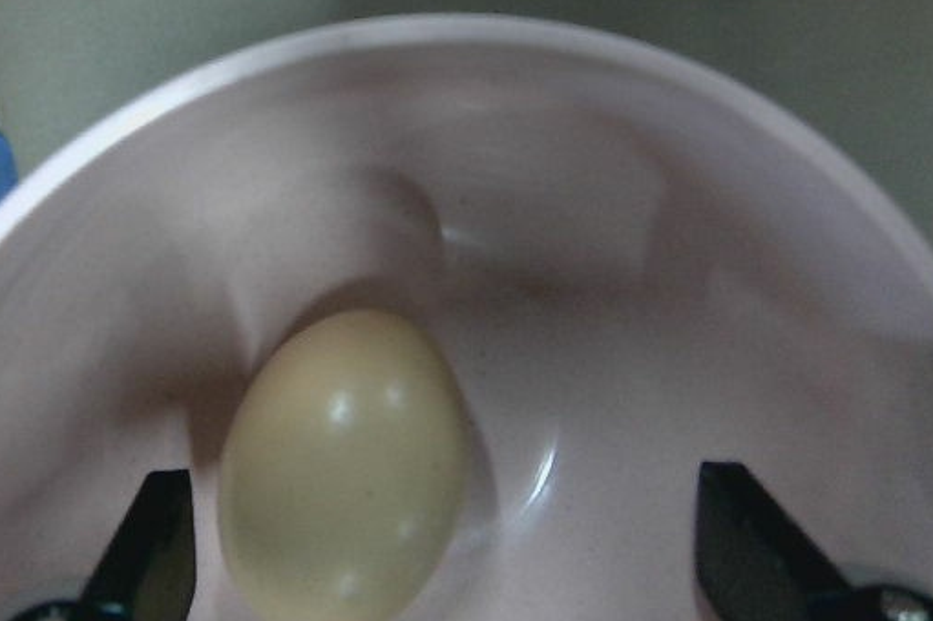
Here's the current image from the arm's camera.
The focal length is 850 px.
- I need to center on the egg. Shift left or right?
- left
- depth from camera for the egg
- 14.3 cm
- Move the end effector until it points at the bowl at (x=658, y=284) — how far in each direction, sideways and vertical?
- right 3.7 cm, up 4.2 cm
